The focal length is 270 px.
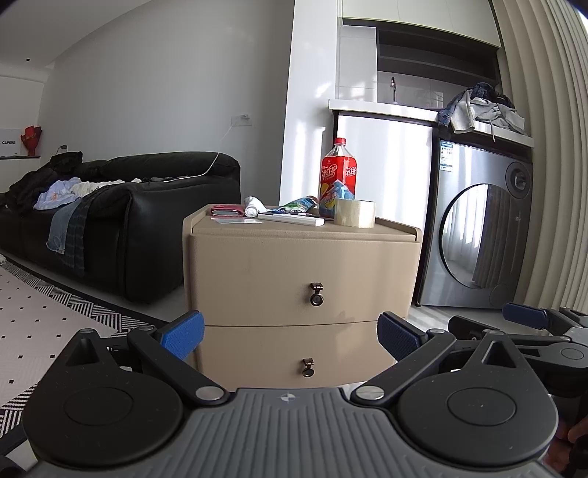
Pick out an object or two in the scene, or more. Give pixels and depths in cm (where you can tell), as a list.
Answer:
- beige two-drawer cabinet (301, 272): 44.4 cm
- tape roll (355, 213): 54.2 cm
- white flat box (292, 220): 53.1 cm
- black sofa (147, 206): 91.5 cm
- washing machine (478, 228): 106.7 cm
- patterned rug (44, 316)

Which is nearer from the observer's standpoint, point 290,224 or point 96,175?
point 290,224

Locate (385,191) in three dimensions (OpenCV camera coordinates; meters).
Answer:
(0.434, -0.254, 1.188)

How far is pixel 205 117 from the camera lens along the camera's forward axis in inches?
74.89

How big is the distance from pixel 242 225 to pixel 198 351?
240 mm

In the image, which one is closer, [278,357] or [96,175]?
[278,357]

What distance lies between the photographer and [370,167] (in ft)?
3.872

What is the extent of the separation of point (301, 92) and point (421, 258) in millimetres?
1037

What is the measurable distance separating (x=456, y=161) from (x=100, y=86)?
3.287 meters

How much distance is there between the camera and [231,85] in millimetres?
1808

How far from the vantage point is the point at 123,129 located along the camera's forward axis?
6.841 feet

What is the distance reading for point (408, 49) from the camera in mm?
1452

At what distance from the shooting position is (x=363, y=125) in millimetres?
1146

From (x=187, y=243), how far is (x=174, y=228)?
2.316 ft

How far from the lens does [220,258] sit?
418 millimetres

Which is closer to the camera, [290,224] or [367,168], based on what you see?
[290,224]

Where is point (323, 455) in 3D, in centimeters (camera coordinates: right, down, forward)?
(0.6, 3.9, 4.0)

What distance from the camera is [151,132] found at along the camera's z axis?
2025 mm
